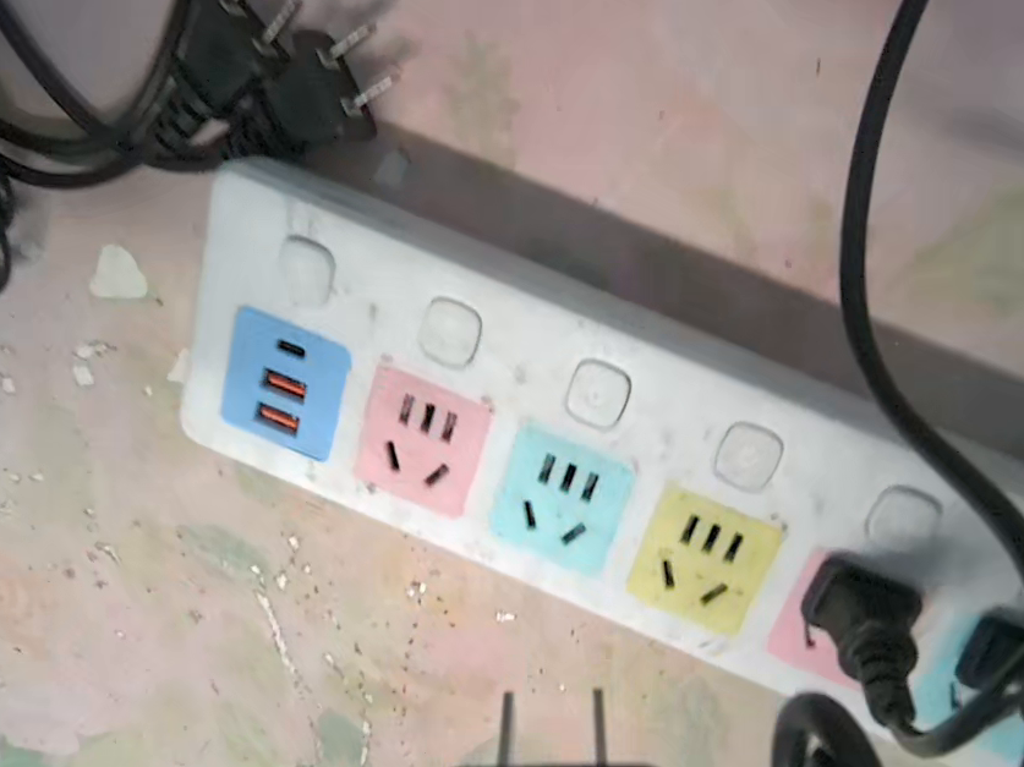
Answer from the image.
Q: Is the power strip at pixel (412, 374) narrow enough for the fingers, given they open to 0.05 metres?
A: No
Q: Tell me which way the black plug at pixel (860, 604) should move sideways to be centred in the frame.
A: Left
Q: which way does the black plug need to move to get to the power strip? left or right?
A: Left
